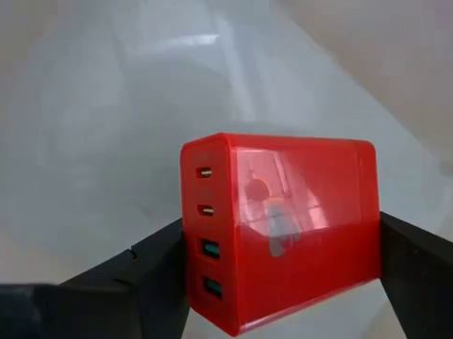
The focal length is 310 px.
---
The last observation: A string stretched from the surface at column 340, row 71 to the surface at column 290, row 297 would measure nine centimetres.
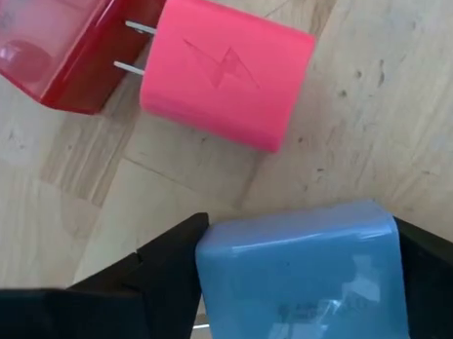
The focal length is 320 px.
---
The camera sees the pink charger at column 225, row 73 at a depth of eight centimetres.
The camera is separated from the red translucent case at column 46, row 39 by nine centimetres.
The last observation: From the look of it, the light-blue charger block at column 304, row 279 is eight centimetres from the camera.
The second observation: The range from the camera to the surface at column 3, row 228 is thirteen centimetres.
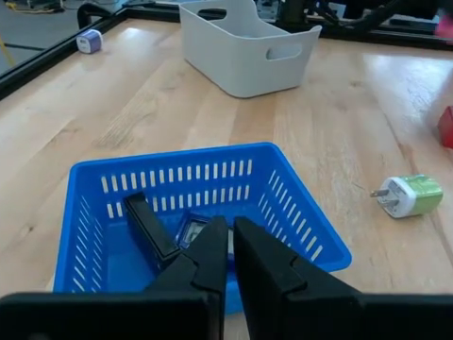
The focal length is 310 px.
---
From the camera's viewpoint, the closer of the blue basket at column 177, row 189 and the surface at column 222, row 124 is the blue basket at column 177, row 189.
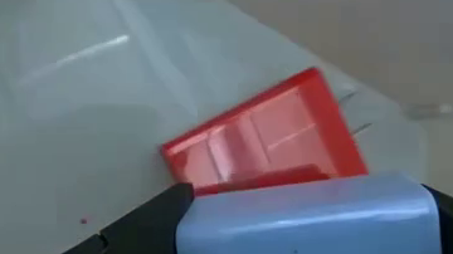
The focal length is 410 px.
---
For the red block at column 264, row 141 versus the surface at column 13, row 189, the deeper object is the surface at column 13, row 189.
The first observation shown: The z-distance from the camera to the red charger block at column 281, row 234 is seven centimetres.
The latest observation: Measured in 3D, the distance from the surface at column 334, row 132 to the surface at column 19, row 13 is eleven centimetres.
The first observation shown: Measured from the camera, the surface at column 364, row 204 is nine centimetres away.
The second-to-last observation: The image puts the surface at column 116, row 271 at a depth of twenty-one centimetres.
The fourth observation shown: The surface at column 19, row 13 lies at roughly fourteen centimetres from the camera.
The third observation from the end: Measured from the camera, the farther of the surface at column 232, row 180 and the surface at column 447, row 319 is the surface at column 232, row 180.
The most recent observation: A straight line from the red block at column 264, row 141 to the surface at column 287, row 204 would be three centimetres long.
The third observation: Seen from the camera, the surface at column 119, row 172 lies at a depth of twenty-two centimetres.
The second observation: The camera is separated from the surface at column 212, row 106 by eight centimetres.
